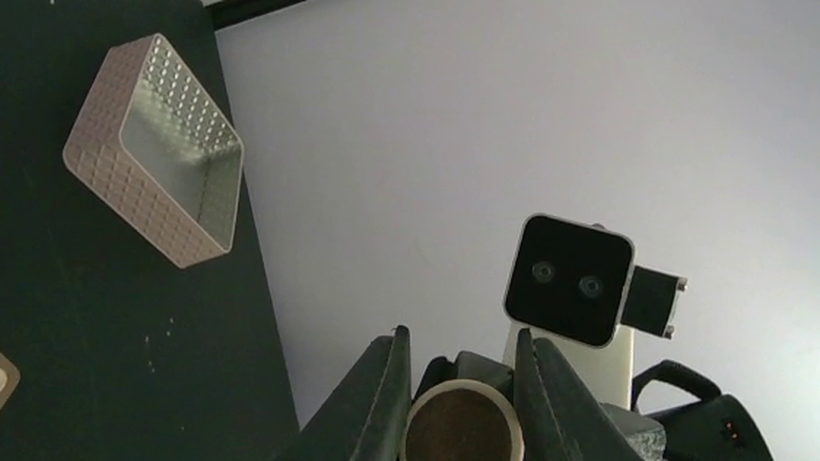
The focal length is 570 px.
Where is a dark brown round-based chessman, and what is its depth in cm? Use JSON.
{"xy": [461, 445], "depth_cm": 7.6}
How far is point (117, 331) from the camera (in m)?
0.46
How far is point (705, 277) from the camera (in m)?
0.75
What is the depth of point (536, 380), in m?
0.07
